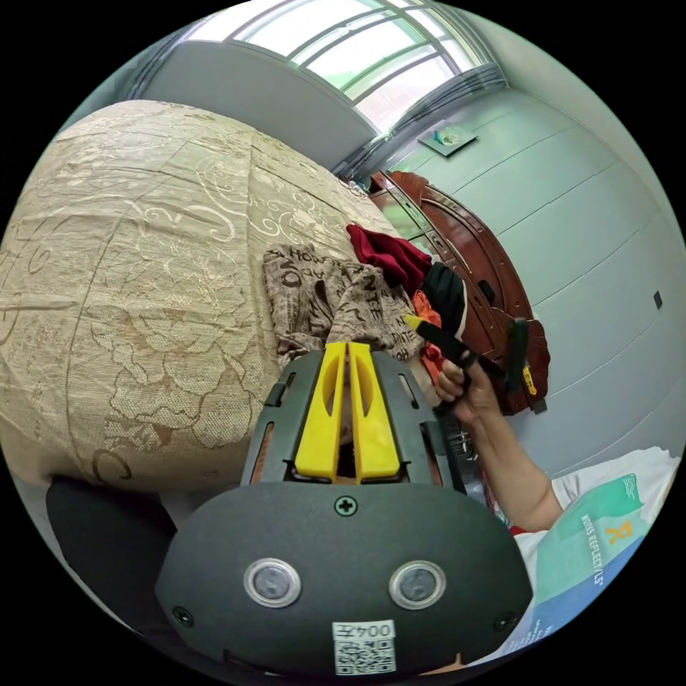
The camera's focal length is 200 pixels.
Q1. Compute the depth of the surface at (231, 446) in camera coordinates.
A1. 0.196 m

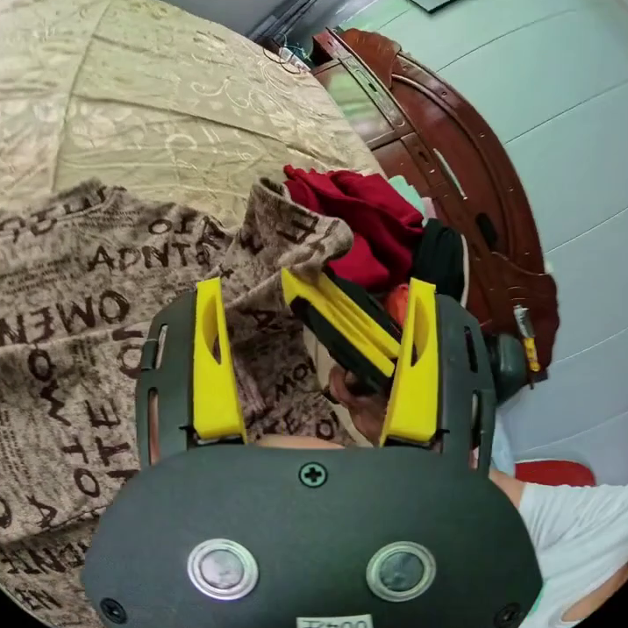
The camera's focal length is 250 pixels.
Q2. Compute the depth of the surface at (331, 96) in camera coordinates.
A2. 1.051 m

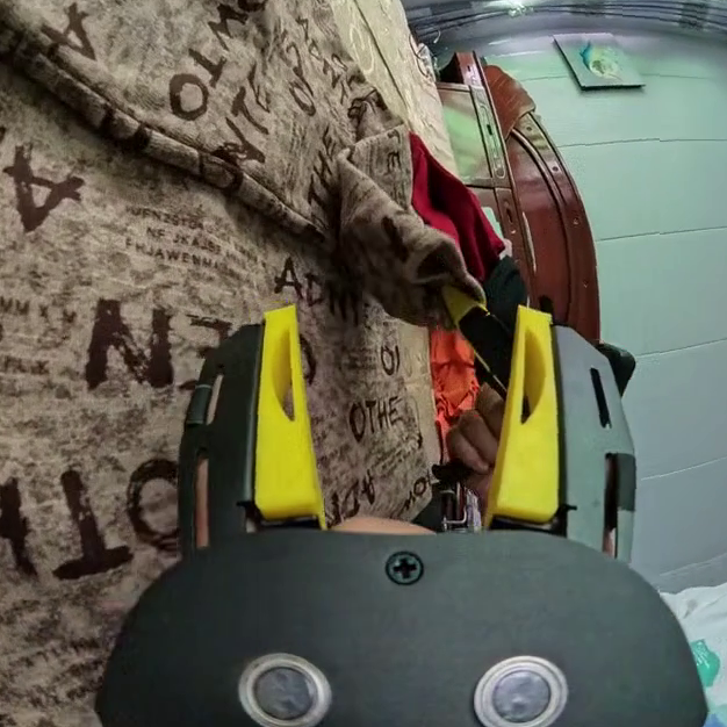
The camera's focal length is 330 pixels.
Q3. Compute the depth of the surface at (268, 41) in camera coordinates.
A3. 0.168 m

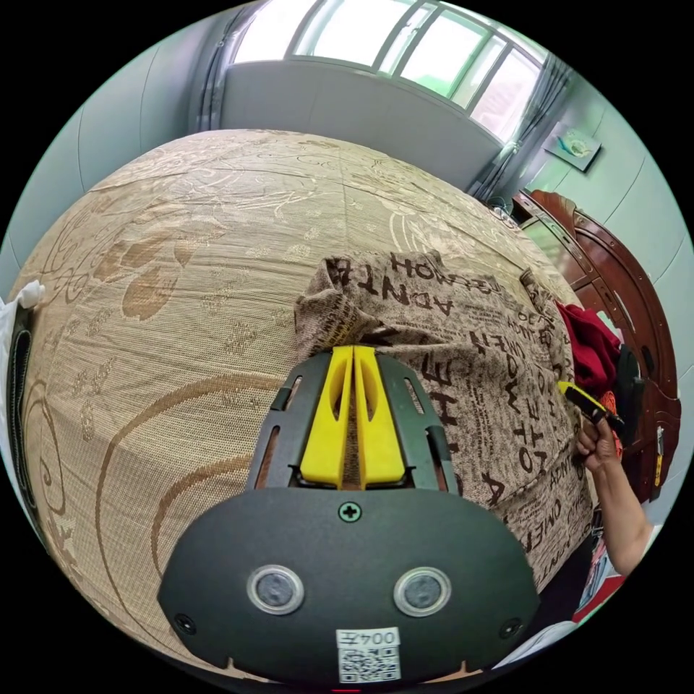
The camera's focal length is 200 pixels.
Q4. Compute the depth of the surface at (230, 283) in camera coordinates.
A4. 0.176 m

